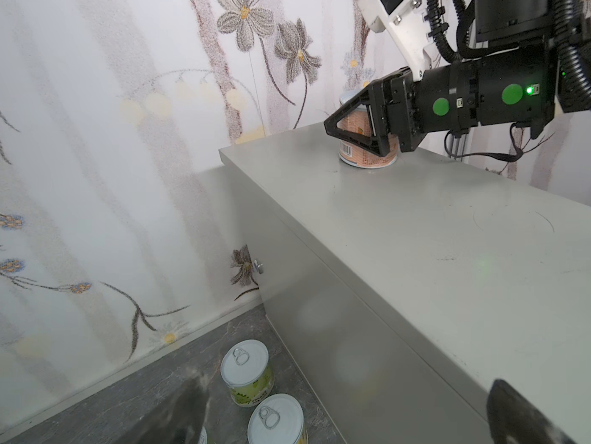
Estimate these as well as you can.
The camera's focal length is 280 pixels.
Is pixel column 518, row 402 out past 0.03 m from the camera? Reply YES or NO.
YES
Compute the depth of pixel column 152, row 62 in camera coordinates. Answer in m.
Estimated at 0.451 m.
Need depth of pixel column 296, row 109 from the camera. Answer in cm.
Approximately 57.7 cm.
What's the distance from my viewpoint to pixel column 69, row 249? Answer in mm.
I'd estimate 498 mm.
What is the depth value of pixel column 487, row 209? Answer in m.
Looks like 0.224 m.
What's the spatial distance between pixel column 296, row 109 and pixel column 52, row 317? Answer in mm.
That's roughly 525 mm.
